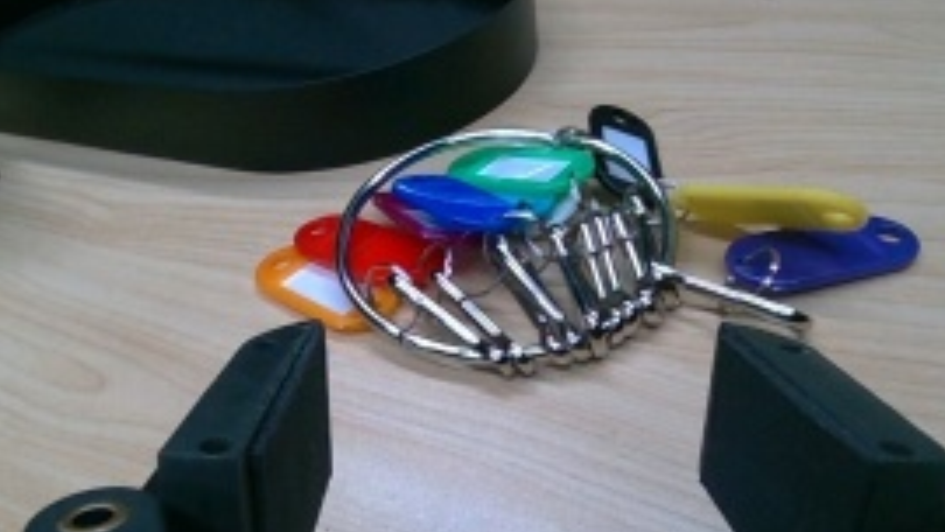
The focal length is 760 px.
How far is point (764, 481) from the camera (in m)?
0.089
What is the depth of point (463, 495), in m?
0.155
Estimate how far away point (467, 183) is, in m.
0.213
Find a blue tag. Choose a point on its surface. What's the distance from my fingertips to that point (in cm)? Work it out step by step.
Where the fingertips would meet: pixel (517, 397), depth ≈ 11.2 cm
Blue tag: pixel (782, 260), depth ≈ 18.1 cm
Ahead = object depth − fingertip depth = 18.1 − 11.2 = 6.9 cm
Right of the fingertips ≈ 6.9 cm
Down from the fingertips ≈ -2.9 cm
Straight-line distance = √(ahead² + right² + down²) = √(6.9² + 6.9² + (-2.9)²) = 10.2 cm
